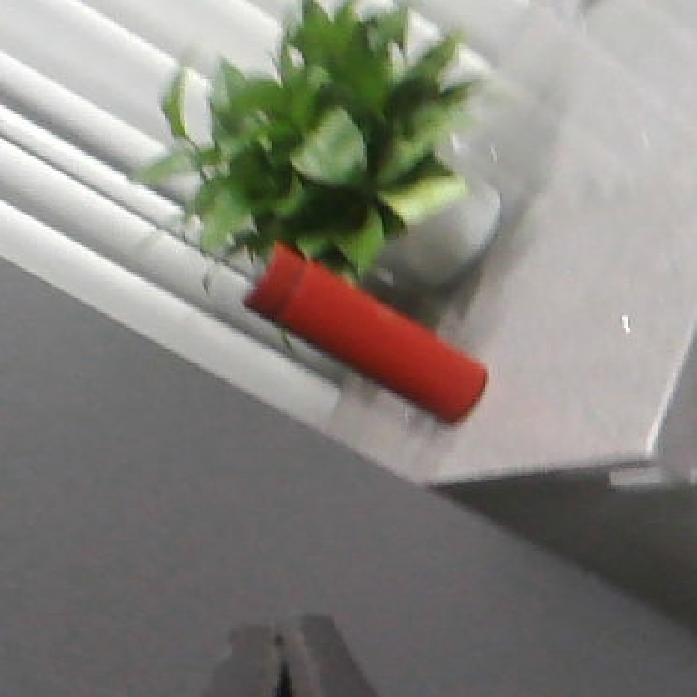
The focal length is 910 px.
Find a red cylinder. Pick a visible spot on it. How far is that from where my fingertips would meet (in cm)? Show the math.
Where the fingertips would meet: at (290, 677), depth ≈ 11.7 cm
Red cylinder: at (370, 336), depth ≈ 77.3 cm
Forward = object depth - fingertip depth = 77.3 - 11.7 = 65.6 cm
Right of the fingertips ≈ 7.1 cm
Down from the fingertips ≈ -10.9 cm
Straight-line distance = √(forward² + right² + down²) = √(65.6² + 7.1² + (-10.9)²) = 66.9 cm
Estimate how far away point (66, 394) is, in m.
0.470
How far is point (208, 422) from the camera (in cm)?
50.5
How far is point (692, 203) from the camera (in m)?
0.622
